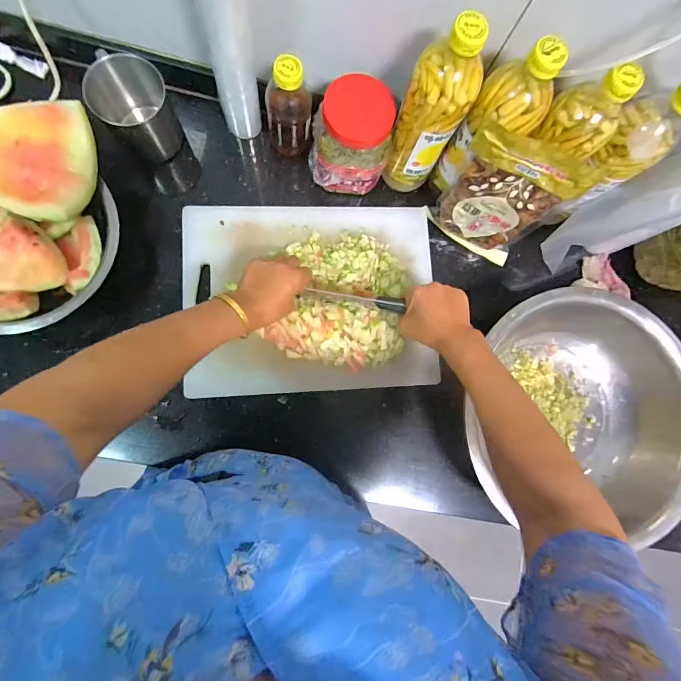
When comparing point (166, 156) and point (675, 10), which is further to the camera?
point (166, 156)

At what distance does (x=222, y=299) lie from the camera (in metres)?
0.40

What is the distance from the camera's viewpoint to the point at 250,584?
0.17 meters

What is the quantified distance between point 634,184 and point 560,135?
0.604 ft

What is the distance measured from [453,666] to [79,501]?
0.678ft

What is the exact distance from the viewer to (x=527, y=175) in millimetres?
494

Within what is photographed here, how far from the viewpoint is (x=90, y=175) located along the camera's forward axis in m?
0.49

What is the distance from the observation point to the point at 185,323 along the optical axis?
0.36m

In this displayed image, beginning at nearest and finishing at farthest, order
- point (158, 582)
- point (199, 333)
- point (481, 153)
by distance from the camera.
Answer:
point (158, 582) < point (199, 333) < point (481, 153)

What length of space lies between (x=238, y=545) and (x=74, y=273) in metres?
0.49

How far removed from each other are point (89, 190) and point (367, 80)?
392 mm

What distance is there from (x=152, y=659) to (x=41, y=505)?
114 mm

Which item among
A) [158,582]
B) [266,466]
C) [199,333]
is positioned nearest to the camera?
[158,582]

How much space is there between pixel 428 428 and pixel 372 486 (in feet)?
0.42

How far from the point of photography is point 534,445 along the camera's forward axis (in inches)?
13.21

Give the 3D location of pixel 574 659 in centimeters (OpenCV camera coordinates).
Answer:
(12.6, 17.2, 20.1)

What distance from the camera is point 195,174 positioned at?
2.256ft

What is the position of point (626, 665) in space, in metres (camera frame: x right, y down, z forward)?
(0.147, 0.166, 0.191)

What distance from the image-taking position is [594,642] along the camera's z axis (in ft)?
0.67

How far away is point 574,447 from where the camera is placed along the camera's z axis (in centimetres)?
63.1

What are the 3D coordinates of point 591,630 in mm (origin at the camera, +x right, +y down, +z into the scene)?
(142, 164, 211)

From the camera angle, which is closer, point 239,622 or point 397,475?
point 239,622

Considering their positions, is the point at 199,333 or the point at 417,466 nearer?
the point at 199,333
